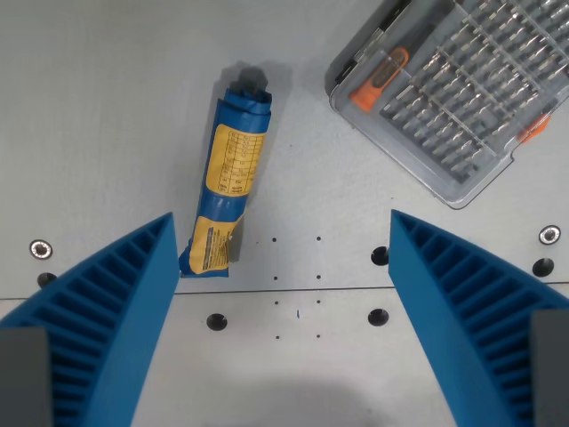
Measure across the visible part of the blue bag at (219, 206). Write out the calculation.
Physical size ≈ 14.9 cm
Opposite edges: (203, 275), (251, 80)
Size in pixels = √((251 − 203)² + (275 − 80)²) = 201 px
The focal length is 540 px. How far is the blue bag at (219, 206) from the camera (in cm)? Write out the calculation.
Depth = focal length × physical size ÷ size in pixels = 540 × 14.9 ÷ 201 = 40.0 cm
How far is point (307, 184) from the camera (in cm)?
41.4
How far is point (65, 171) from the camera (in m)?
0.40
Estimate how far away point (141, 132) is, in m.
0.39
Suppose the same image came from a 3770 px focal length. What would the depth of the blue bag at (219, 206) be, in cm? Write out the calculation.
Depth = focal length × physical size ÷ size in pixels = 3770 × 14.9 ÷ 201 = 279.5 cm
